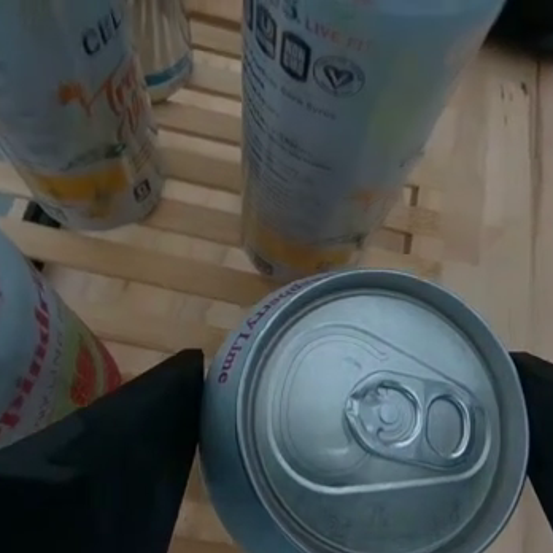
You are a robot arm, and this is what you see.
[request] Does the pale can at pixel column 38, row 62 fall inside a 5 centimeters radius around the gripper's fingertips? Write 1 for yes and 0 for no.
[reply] 0
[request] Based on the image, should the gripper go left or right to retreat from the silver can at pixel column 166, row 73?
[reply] right
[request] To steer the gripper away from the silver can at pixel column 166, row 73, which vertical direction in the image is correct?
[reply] down
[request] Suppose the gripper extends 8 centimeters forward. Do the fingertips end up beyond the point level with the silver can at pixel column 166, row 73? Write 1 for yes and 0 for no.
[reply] 0
